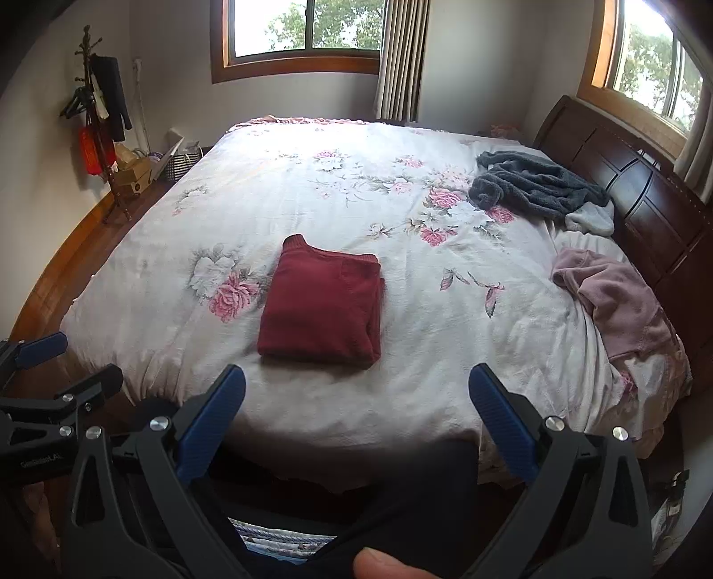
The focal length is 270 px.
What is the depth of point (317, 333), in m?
0.497
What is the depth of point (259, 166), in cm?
103.5
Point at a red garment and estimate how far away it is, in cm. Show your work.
Location: (321, 307)
Edge pixels: (266, 293), (381, 312)
Size in the image = √((381 - 266)² + (312 - 293)²) = 117 px
Actual size ≈ 24.0 cm
Depth = focal length × actual size / size in the image = 270 × 24.0 / 117 = 55.4 cm
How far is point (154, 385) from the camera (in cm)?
42.4
